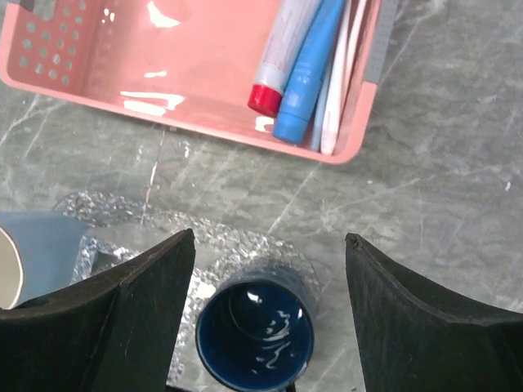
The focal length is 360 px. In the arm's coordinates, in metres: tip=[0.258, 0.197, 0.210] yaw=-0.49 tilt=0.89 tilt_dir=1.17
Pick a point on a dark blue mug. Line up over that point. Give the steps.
Dark blue mug: pixel (253, 326)
Spot straight below the gripper: (298, 215)
Error right in the picture ≈ -0.042 m
Error up in the picture ≈ -0.105 m
Picture right, in the arm's axes = (cos(yaw), sin(yaw)) = (cos(-0.49), sin(-0.49)) = (0.882, -0.471)
Picture up, in the arm's axes = (-sin(yaw), cos(yaw)) = (0.471, 0.882)
Move = error right × picture right + error up × picture up = -0.042 × (0.882, -0.471) + (-0.105) × (0.471, 0.882) = (-0.086, -0.073) m
New position = tip + move = (0.258, 0.197) + (-0.086, -0.073) = (0.172, 0.124) m
Length of the move = √((-0.086)² + (-0.073)²) = 0.113 m
Lined up to begin with (within 0.02 m)? 0.113 ≥ 0.02, so no
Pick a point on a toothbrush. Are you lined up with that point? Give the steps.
Toothbrush: pixel (333, 105)
Spot straight below the gripper: (298, 215)
Error right in the picture ≈ 0.034 m
Error up in the picture ≈ 0.101 m
Picture right, in the arm's axes = (cos(yaw), sin(yaw)) = (cos(-0.49), sin(-0.49)) = (0.882, -0.471)
Picture up, in the arm's axes = (-sin(yaw), cos(yaw)) = (0.471, 0.882)
Move = error right × picture right + error up × picture up = 0.034 × (0.882, -0.471) + 0.101 × (0.471, 0.882) = (0.078, 0.073) m
New position = tip + move = (0.258, 0.197) + (0.078, 0.073) = (0.336, 0.270) m
Length of the move = √(0.078² + 0.073²) = 0.107 m
Lined up (within 0.02 m)? 0.107 ≥ 0.02, so no
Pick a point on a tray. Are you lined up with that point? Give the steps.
Tray: pixel (150, 60)
Spot straight below the gripper: (298, 215)
Error right in the picture ≈ -0.148 m
Error up in the picture ≈ 0.156 m
Picture right, in the arm's axes = (cos(yaw), sin(yaw)) = (cos(-0.49), sin(-0.49)) = (0.882, -0.471)
Picture up, in the arm's axes = (-sin(yaw), cos(yaw)) = (0.471, 0.882)
Move = error right × picture right + error up × picture up = -0.148 × (0.882, -0.471) + 0.156 × (0.471, 0.882) = (-0.057, 0.207) m
New position = tip + move = (0.258, 0.197) + (-0.057, 0.207) = (0.201, 0.404) m
Length of the move = √((-0.057)² + 0.207²) = 0.215 m
Lined up (within 0.02 m)? 0.215 ≥ 0.02, so no
